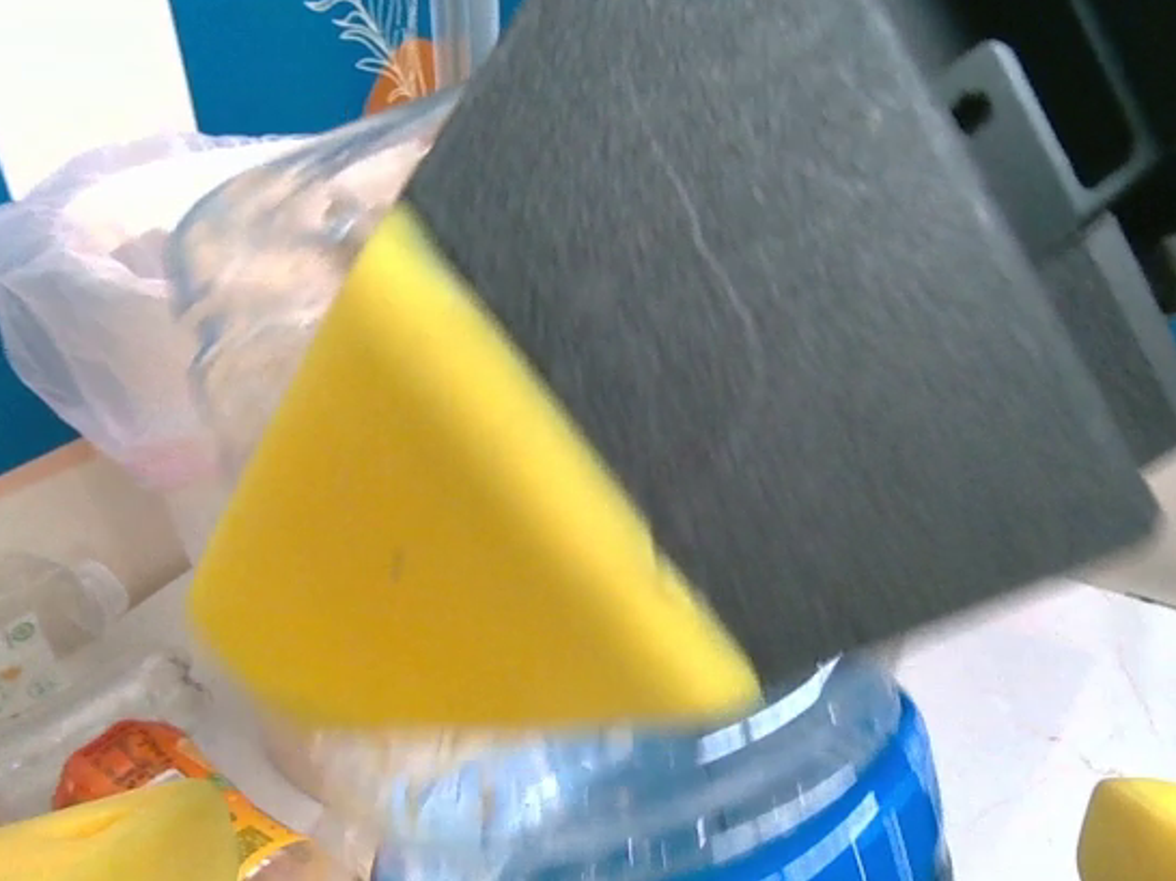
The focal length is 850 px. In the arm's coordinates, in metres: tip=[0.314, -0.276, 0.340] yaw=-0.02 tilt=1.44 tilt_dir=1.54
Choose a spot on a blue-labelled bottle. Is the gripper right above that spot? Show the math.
Blue-labelled bottle: pixel (744, 875)
Spot straight below the gripper: (657, 824)
Error right in the picture: about 0.008 m
Error up in the picture: about -0.011 m
Picture right, in the arm's axes = (cos(yaw), sin(yaw)) = (cos(-0.02), sin(-0.02)) = (1.000, -0.020)
Picture up, in the arm's axes = (-sin(yaw), cos(yaw)) = (0.020, 1.000)
Move = error right * picture right + error up * picture up = 0.008 * (1.000, -0.020) + (-0.011) * (0.020, 1.000) = (0.008, -0.011) m
New position = tip + move = (0.314, -0.276) + (0.008, -0.011) = (0.322, -0.287) m
Length of the move = sqrt(0.008^2 + (-0.011)^2) = 0.014 m
Lined up (within 0.02 m)? 0.014 < 0.02, so yes
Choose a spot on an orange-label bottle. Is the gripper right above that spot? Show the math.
Orange-label bottle: pixel (132, 757)
Spot straight below the gripper: (657, 824)
Error right in the picture: about -0.240 m
Error up in the picture: about 0.214 m
Picture right, in the arm's axes = (cos(yaw), sin(yaw)) = (cos(-0.02), sin(-0.02)) = (1.000, -0.020)
Picture up, in the arm's axes = (-sin(yaw), cos(yaw)) = (0.020, 1.000)
Move = error right * picture right + error up * picture up = -0.240 * (1.000, -0.020) + 0.214 * (0.020, 1.000) = (-0.236, 0.219) m
New position = tip + move = (0.314, -0.276) + (-0.236, 0.219) = (0.078, -0.057) m
Length of the move = sqrt((-0.236)^2 + 0.219^2) = 0.322 m
Lined up (within 0.02 m)? 0.322 >= 0.02, so no
